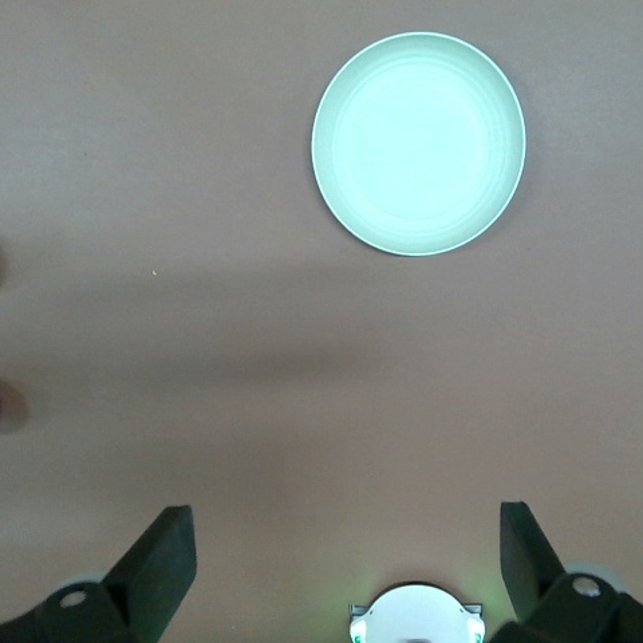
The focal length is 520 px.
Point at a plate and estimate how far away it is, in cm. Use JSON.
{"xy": [419, 137], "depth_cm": 55.9}
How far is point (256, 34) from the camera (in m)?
0.541
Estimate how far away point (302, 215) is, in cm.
58.8
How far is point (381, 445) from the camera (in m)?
0.660
